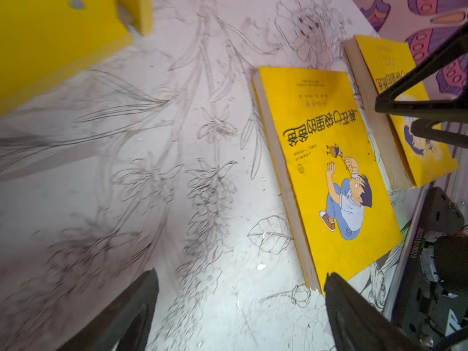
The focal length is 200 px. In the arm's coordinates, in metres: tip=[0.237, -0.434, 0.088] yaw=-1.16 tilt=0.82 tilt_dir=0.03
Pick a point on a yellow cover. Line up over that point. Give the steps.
Yellow cover: pixel (326, 145)
Spot straight below the gripper: (205, 263)
Offset right in the picture ~ 0.127 m
Offset up in the picture ~ 0.108 m
Picture right, in the arm's axes = (cos(yaw), sin(yaw)) = (cos(-1.16), sin(-1.16)) = (0.399, -0.917)
Picture up, in the arm's axes = (-sin(yaw), cos(yaw)) = (0.917, 0.399)
Move = offset right * picture right + offset up * picture up = 0.127 * (0.399, -0.917) + 0.108 * (0.917, 0.399) = (0.150, -0.073) m
Target = tip + move = (0.237, -0.434) + (0.150, -0.073) = (0.387, -0.507) m
Distance to move = sqrt(0.150**2 + (-0.073)**2) = 0.167 m
Lined up to begin with (within 0.02 m)? 0.167 >= 0.02, so no
